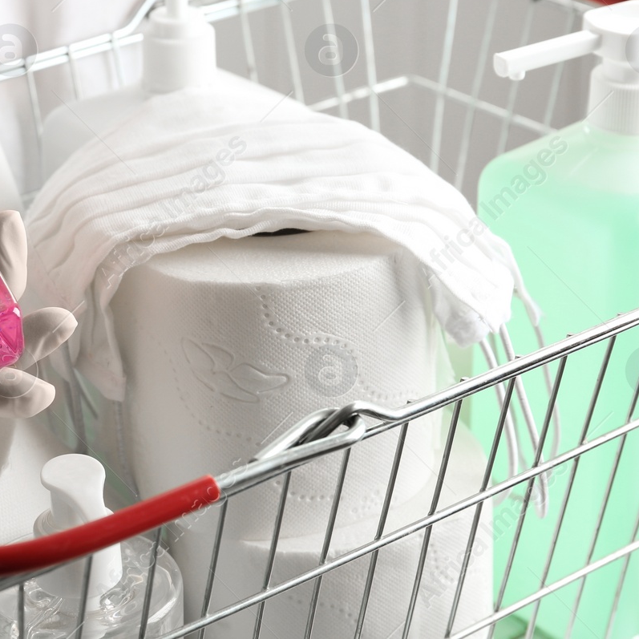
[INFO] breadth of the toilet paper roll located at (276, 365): 108 millimeters
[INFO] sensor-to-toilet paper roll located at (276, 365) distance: 605 millimeters
